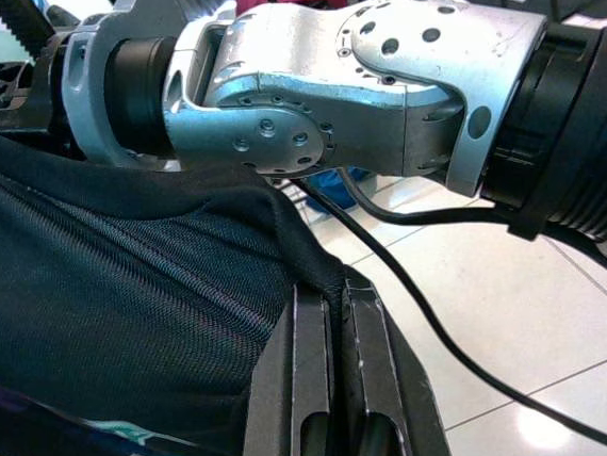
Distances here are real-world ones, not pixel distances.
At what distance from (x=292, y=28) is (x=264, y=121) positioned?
3.4 centimetres

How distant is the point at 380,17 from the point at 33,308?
0.454 feet

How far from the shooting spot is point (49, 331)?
0.379ft

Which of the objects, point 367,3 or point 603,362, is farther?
point 603,362

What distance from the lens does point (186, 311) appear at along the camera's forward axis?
110mm

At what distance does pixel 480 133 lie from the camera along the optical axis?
0.13m

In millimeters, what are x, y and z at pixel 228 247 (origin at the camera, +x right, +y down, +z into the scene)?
(-20, 5, 115)

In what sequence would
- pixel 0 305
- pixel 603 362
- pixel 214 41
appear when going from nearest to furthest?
1. pixel 0 305
2. pixel 214 41
3. pixel 603 362

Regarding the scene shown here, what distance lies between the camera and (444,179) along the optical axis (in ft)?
0.53

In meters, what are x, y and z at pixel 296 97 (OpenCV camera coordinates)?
(-0.002, -0.044, 0.145)

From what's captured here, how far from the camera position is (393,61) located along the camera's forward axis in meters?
0.14

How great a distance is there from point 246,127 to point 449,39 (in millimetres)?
72

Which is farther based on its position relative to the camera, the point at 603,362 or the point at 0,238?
the point at 603,362

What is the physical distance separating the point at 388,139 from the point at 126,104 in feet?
0.32

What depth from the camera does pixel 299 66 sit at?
14.3cm

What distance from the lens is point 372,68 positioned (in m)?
0.14

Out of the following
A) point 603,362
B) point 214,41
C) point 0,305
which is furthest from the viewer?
point 603,362

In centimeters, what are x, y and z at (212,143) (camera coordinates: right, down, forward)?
(-3.5, -3.2, 16.4)

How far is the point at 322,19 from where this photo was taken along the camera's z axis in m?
0.15

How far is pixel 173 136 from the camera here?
0.16 m

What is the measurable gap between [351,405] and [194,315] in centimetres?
5.4

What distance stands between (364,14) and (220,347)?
0.12m
